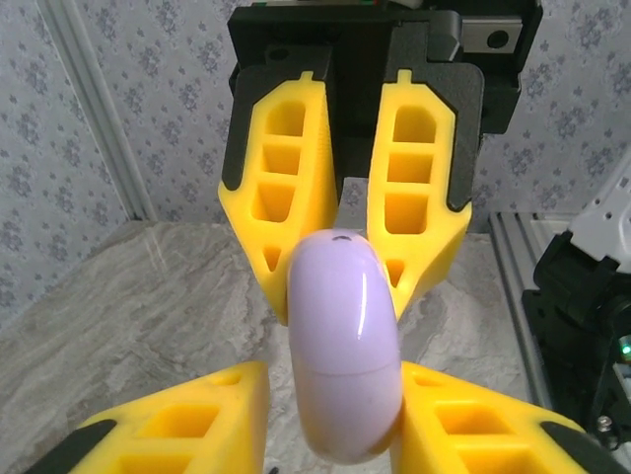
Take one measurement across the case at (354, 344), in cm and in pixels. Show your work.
Real size ≈ 1.9 cm
Edges: (291, 352), (399, 339)
Size in pixels = √((399 - 291)² + (352 - 339)²) = 109 px
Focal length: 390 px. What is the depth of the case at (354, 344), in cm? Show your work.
Depth = focal length · real size / size in pixels = 390 · 1.9 / 109 = 6.8 cm
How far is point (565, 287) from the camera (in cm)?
36.3
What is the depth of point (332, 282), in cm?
6.9
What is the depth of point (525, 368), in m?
0.431
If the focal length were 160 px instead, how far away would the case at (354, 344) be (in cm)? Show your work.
Depth = focal length · real size / size in pixels = 160 · 1.9 / 109 = 2.8 cm
